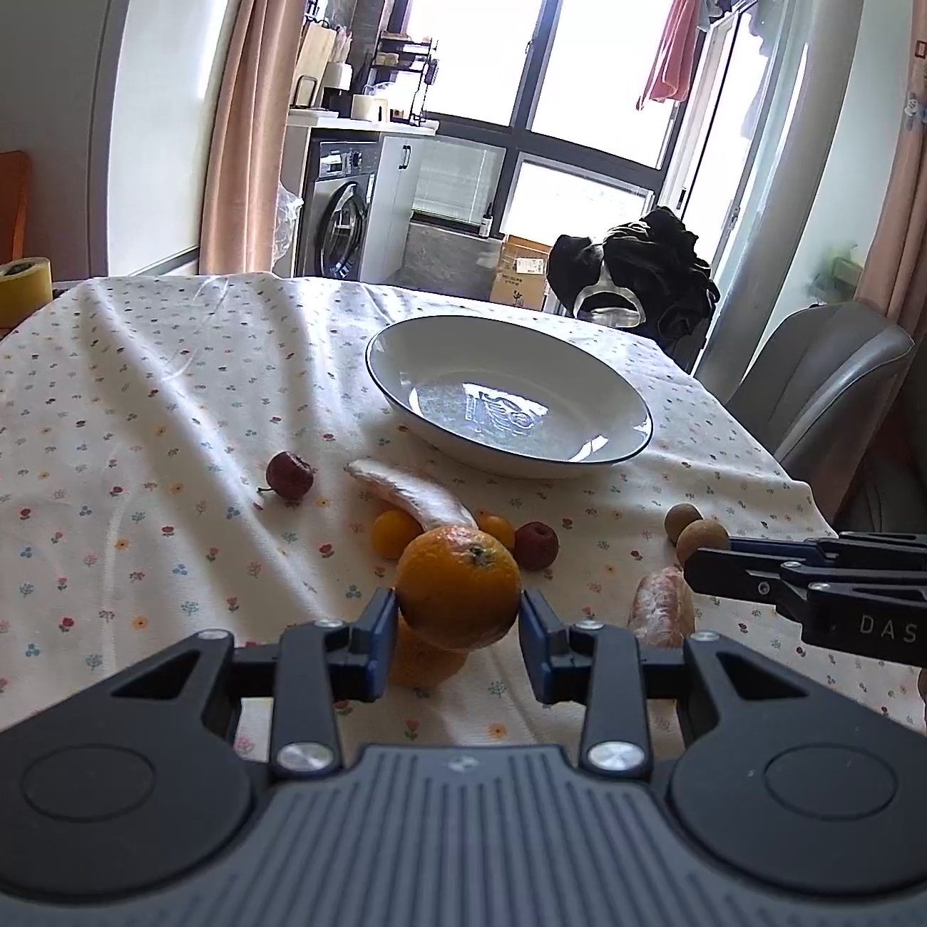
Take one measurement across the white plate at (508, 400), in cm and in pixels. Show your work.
Physical size ≈ 20.0 cm
Edges: (366, 359), (649, 439)
Apparent size = sqrt((649 - 366)^2 + (439 - 359)^2) = 294 px
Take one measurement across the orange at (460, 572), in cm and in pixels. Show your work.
Physical size ≈ 3.5 cm
Edges: (447, 649), (468, 528)
Apparent size = sqrt((468 - 447)^2 + (649 - 528)^2) = 123 px
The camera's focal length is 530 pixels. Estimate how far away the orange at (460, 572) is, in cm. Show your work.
Distance from the camera = focal length * physical size / apparent size = 530 * 3.5 / 123 = 15.1 cm
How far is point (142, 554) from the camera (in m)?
0.222
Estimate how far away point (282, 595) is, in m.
0.222
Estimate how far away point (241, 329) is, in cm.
42.6
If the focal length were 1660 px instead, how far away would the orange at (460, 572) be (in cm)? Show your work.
Distance from the camera = focal length * physical size / apparent size = 1660 * 3.5 / 123 = 47.2 cm
